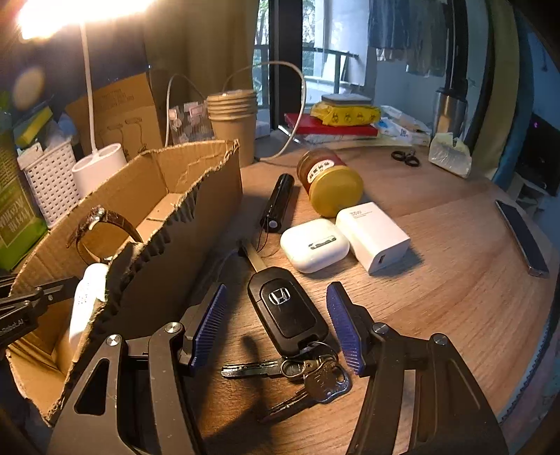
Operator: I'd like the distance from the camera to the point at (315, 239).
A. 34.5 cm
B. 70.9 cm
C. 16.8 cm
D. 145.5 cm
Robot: C. 16.8 cm
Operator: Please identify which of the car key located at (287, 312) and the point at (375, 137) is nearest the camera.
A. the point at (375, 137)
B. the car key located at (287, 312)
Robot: B. the car key located at (287, 312)
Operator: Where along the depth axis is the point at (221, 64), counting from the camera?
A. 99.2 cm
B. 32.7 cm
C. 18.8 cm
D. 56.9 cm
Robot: B. 32.7 cm
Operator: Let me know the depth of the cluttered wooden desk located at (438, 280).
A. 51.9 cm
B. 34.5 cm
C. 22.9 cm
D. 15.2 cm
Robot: D. 15.2 cm
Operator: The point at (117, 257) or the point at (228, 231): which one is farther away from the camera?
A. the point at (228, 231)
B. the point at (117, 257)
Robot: A. the point at (228, 231)
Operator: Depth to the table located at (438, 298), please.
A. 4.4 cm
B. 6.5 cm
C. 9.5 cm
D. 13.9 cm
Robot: D. 13.9 cm
